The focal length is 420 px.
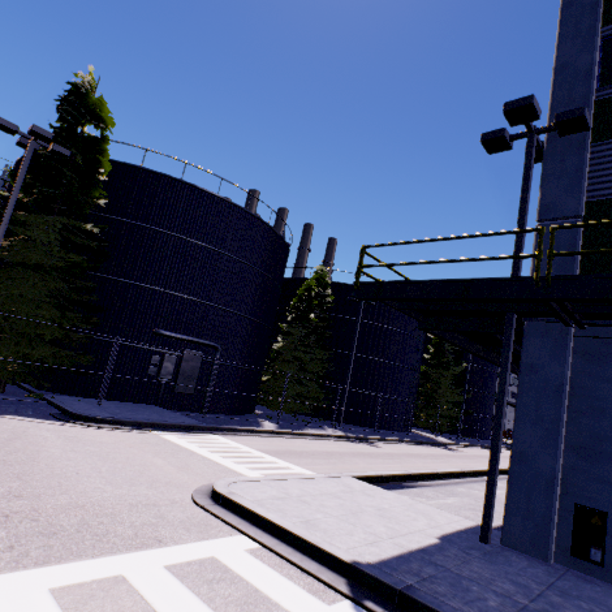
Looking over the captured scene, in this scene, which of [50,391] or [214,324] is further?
[214,324]

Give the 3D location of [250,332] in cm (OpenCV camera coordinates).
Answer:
(-345, 174, 2670)

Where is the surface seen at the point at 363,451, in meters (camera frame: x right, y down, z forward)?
(3.05, 7.57, 21.36)

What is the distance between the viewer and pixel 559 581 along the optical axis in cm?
703

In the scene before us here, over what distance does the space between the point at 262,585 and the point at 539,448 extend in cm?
631

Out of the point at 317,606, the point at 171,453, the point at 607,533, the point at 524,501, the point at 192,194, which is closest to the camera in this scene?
the point at 317,606

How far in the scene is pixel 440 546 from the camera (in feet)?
25.6

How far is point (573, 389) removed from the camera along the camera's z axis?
8588mm

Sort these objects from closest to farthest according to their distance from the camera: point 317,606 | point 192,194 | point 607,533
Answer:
1. point 317,606
2. point 607,533
3. point 192,194

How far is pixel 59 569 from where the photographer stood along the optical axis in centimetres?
530

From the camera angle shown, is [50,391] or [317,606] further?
[50,391]

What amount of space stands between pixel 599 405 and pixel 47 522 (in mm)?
10210

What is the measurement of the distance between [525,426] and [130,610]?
7989mm

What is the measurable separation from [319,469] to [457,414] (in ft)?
122

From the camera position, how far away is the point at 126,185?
22.7m

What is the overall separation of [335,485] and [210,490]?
3.59 metres

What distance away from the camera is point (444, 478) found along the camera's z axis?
17470 mm

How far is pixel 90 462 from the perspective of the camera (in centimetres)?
1027

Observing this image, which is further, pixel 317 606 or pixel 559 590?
pixel 559 590

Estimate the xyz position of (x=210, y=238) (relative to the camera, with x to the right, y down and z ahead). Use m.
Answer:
(-5.37, -3.77, 24.11)

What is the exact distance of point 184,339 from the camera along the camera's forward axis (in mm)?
22609

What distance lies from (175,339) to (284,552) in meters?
17.1

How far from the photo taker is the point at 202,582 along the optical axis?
18.2 ft
